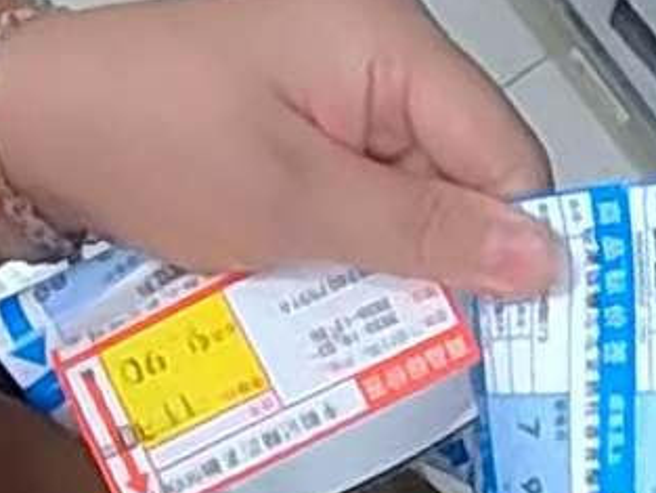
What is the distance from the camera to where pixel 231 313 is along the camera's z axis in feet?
0.977

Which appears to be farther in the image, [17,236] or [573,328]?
[17,236]

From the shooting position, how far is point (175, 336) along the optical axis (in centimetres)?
29.7

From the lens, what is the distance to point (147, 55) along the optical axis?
30.0 cm

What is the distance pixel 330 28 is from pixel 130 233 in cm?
6.1

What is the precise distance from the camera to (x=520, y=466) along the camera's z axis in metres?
0.290

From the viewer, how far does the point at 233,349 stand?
294 mm

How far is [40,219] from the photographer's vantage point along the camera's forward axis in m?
0.326

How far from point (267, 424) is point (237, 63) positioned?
73mm

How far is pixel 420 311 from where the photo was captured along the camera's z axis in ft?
0.986

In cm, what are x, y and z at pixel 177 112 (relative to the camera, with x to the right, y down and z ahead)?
(-3.1, -2.7, 29.4)

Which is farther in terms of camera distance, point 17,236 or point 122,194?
point 17,236

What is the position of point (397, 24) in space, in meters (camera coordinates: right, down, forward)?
(0.014, -0.045, 0.287)

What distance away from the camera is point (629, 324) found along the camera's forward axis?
0.907 ft

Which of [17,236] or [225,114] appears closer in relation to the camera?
[225,114]

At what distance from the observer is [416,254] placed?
29.1 cm

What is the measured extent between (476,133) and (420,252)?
0.027 meters

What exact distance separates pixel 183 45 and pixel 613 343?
107 mm

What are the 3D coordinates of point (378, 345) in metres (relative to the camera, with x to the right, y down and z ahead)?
(0.011, 0.021, 0.297)

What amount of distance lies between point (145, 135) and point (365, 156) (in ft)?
0.149
